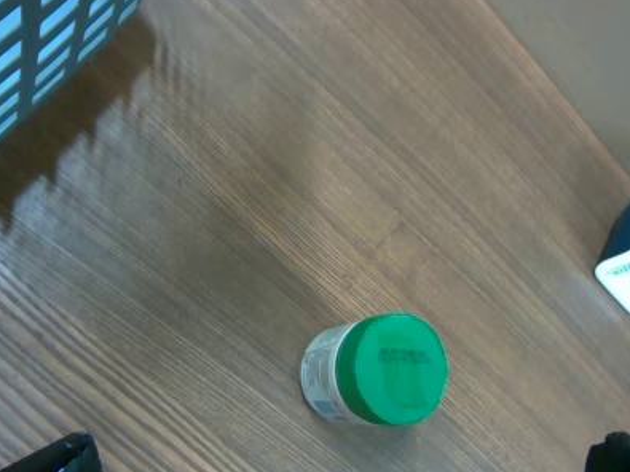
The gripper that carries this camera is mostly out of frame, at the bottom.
**Question:** How far do I shift left or right to line up with the green-capped jar? Use a full sentence.
**Answer:** The side offset from the fingertips to the green-capped jar works out to 1.3 centimeters right.

**Question:** How far should the end effector advance along its axis to be level with the green-capped jar? Use a full sentence.
**Answer:** Moving straight along its axis, the tool tip reaches the level of the green-capped jar after 17.4 centimeters.

